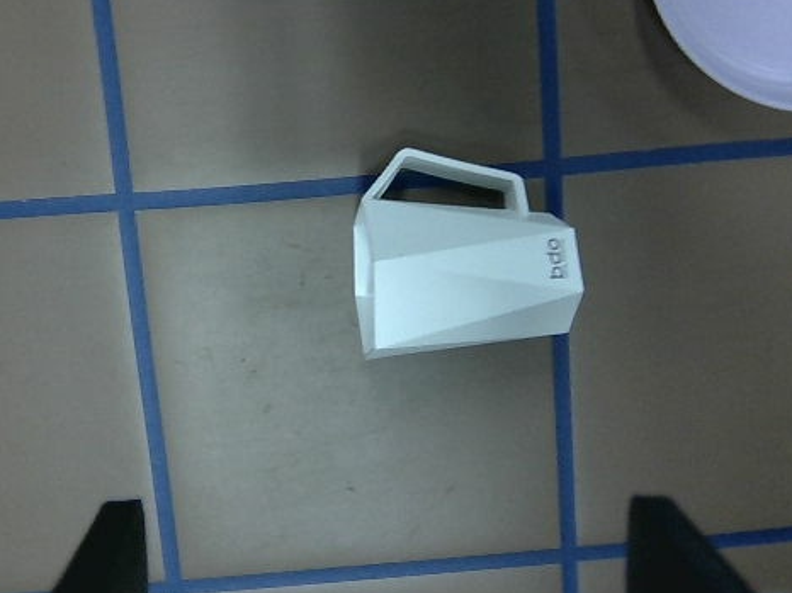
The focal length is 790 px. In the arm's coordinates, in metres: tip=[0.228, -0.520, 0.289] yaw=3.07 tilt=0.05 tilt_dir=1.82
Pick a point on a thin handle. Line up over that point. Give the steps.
Thin handle: pixel (459, 160)
Going straight down, the gripper lands at: (343, 248)
Gap right in the picture ≈ 0.063 m
Gap up in the picture ≈ 0.051 m
Picture right, in the arm's axes = (cos(yaw), sin(yaw)) = (cos(3.07), sin(3.07)) = (-0.997, 0.072)
Picture up, in the arm's axes = (-sin(yaw), cos(yaw)) = (-0.072, -0.997)
Move = gap right * picture right + gap up * picture up = 0.063 * (-0.997, 0.072) + 0.051 * (-0.072, -0.997) = (-0.066, -0.046) m
New position = tip + move = (0.228, -0.520) + (-0.066, -0.046) = (0.162, -0.566) m
Distance to move = sqrt((-0.066)^2 + (-0.046)^2) = 0.080 m
Already lined up (within 0.02 m)? 0.080 >= 0.02, so no
